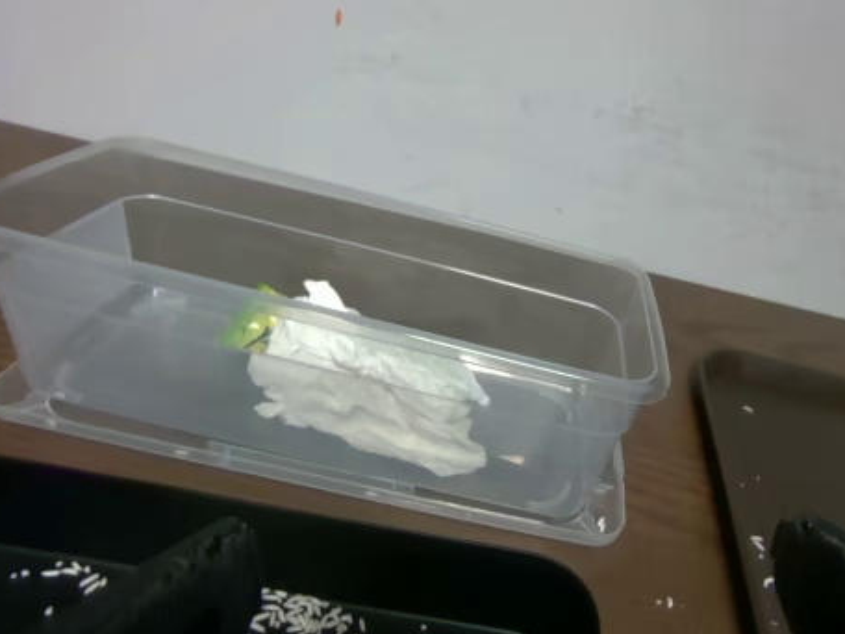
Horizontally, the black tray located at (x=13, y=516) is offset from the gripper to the left.
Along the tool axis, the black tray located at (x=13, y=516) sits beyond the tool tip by 11.0cm.
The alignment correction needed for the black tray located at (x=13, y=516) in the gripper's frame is 19.8cm to the left and 9.7cm down.
